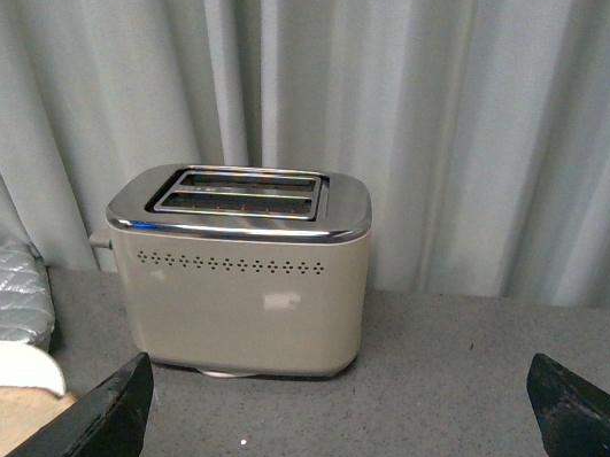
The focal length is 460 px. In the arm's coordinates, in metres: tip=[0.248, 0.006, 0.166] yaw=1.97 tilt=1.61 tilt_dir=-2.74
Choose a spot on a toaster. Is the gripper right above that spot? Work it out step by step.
Toaster: pixel (241, 270)
Going straight down, the gripper lands: below the image
Gap right in the image ≈ -0.057 m
Gap up in the image ≈ 0.279 m
Image right, in the arm's axes = (cos(yaw), sin(yaw)) = (cos(1.97), sin(1.97)) = (-0.389, 0.921)
Image up, in the arm's axes = (-sin(yaw), cos(yaw)) = (-0.921, -0.389)
Move = gap right · image right + gap up · image up = -0.057 · (-0.389, 0.921) + 0.279 · (-0.921, -0.389) = (-0.235, -0.161) m
New position = tip + move = (0.248, 0.006) + (-0.235, -0.161) = (0.013, -0.155) m
Distance to move = √((-0.235)² + (-0.161)²) = 0.285 m
Lined up (within 0.02 m)? 0.285 ≥ 0.02, so no
